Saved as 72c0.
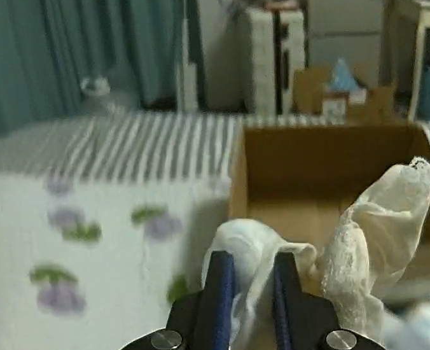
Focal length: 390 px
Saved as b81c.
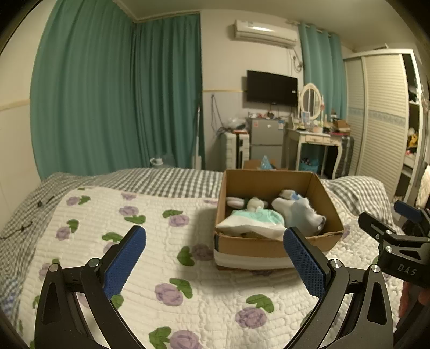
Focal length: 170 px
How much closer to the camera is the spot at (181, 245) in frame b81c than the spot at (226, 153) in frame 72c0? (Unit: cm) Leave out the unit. 27.0
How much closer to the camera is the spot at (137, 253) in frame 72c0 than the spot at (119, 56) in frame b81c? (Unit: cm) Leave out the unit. 80.8
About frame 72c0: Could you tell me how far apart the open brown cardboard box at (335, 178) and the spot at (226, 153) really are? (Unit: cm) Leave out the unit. 17.2
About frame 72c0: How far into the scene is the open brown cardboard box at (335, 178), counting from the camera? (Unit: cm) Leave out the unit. 48.2
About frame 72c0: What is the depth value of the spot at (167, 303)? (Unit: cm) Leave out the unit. 39.9
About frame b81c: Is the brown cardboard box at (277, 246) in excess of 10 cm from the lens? Yes.
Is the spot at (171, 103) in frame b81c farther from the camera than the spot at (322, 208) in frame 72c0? Yes.
